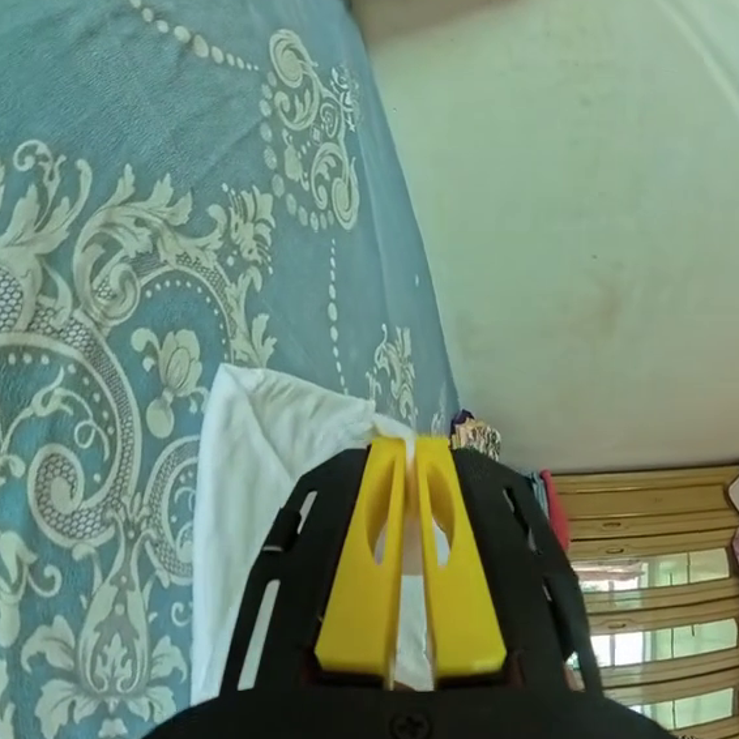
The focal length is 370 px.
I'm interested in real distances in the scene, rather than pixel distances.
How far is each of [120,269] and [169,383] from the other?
0.075m

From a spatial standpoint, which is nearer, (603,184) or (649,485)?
(603,184)

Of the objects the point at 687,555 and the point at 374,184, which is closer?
the point at 374,184

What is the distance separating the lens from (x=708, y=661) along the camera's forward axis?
102.8 centimetres

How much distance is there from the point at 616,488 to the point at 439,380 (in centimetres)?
162.9

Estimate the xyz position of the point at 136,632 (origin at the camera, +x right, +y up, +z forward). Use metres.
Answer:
(-0.134, -0.133, 0.144)

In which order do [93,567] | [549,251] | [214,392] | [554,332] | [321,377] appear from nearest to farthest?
1. [93,567]
2. [214,392]
3. [321,377]
4. [549,251]
5. [554,332]

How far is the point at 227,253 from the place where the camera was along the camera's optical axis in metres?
0.282

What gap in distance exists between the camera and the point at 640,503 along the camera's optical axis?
68.63 inches

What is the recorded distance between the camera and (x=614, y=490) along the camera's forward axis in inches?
73.12

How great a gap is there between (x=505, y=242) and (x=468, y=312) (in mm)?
291

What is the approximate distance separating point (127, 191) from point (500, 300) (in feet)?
3.664

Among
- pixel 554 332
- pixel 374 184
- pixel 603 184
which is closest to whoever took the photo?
pixel 374 184

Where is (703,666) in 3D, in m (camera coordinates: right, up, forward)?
(1.906, -1.576, 1.025)

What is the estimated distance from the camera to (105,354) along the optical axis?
173mm

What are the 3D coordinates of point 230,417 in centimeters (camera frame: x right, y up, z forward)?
(-9.5, -2.9, 24.1)

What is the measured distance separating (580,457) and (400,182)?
1849 mm

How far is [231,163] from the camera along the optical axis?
0.935ft

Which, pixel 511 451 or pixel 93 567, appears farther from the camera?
pixel 511 451

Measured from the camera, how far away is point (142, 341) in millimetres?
198

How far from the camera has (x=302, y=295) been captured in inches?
15.48

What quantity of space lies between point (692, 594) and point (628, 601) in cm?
43.1

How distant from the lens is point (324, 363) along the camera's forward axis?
0.428m
